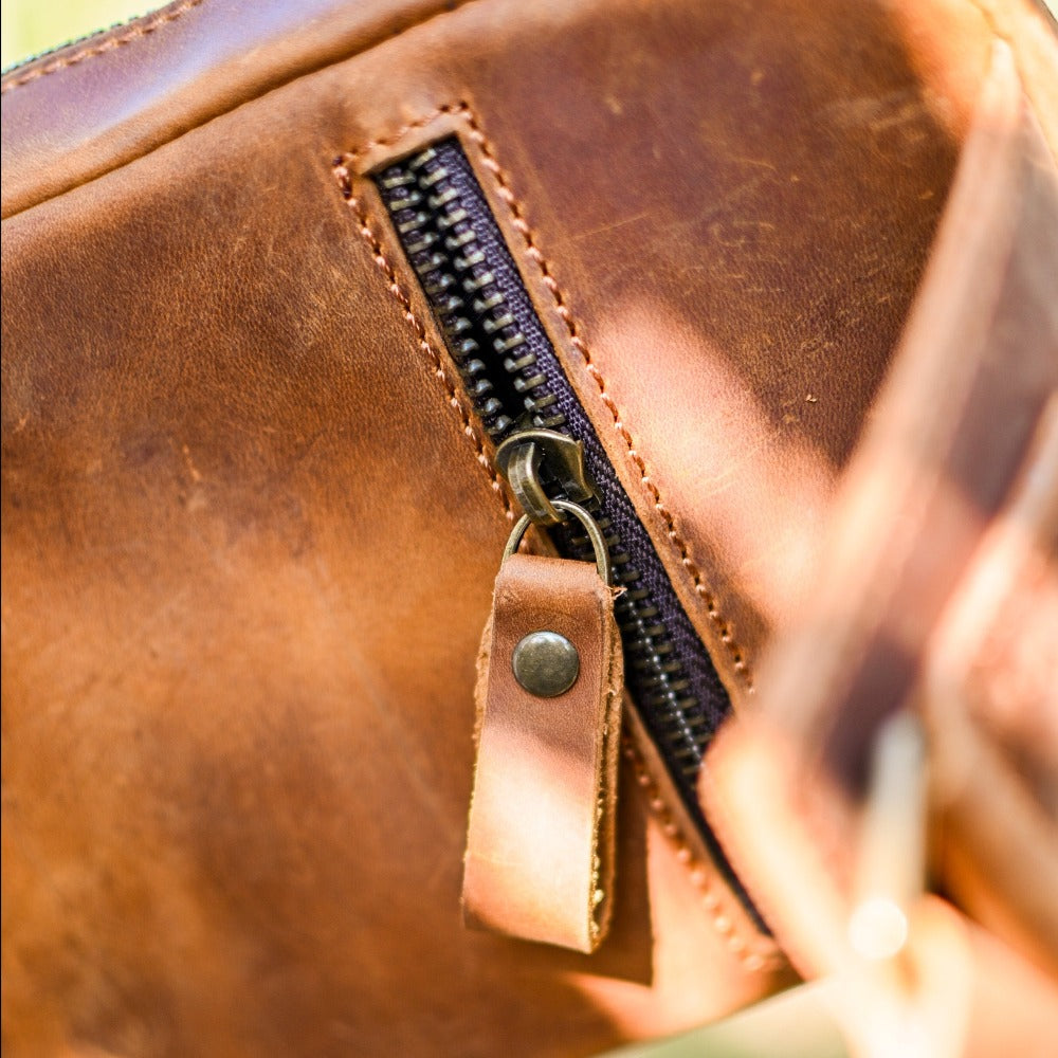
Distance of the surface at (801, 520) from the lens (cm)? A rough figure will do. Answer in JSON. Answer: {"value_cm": 18}
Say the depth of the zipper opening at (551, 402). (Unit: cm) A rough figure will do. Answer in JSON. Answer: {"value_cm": 18}
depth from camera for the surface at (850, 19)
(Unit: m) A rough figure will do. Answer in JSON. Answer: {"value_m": 0.17}
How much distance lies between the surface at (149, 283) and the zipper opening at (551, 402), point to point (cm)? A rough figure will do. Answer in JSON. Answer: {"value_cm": 6}
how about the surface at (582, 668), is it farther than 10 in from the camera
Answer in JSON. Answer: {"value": false}
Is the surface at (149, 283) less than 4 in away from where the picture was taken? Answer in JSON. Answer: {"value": false}
